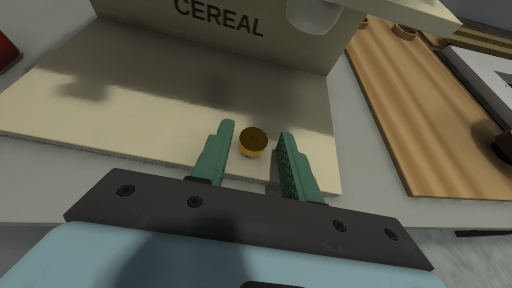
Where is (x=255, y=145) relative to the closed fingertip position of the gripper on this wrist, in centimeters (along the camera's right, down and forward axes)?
(0.0, 0.8, 0.1)

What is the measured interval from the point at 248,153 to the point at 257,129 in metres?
0.02

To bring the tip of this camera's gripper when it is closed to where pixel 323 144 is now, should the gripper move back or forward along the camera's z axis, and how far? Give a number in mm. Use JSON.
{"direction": "forward", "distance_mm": 35}

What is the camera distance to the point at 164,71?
19.4cm

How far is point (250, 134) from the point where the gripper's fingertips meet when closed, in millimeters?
8

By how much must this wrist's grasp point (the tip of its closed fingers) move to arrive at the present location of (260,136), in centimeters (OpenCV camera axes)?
(0.4, 0.0, 0.7)

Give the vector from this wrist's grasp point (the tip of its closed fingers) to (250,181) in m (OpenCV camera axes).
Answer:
(-0.005, 0.041, 0.011)

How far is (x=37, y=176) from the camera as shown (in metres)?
0.13

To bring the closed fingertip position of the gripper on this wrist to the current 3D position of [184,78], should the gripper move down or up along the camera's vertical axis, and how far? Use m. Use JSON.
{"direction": "up", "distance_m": 0.064}

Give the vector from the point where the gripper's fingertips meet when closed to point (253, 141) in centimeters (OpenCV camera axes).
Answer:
(-0.2, 0.5, 1.4)

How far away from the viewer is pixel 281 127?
0.19 m

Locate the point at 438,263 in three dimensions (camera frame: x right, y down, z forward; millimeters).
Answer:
(961, 629, 945)

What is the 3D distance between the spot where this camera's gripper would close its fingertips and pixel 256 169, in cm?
3.0

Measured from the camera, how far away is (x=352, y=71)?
29.4 cm

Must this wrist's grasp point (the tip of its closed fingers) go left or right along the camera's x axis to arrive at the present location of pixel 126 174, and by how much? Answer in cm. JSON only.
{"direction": "left", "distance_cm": 4.3}

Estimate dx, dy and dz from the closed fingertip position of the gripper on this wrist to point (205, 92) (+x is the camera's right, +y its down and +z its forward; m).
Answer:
(-0.054, -0.048, 0.038)

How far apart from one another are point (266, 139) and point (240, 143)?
2.4 centimetres

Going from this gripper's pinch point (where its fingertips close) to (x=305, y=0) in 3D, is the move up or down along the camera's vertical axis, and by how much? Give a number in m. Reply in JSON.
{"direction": "up", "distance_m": 0.084}

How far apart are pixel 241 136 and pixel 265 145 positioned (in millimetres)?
22

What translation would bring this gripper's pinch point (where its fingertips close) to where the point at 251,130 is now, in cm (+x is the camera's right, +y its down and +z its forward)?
(-0.4, -0.5, 0.8)
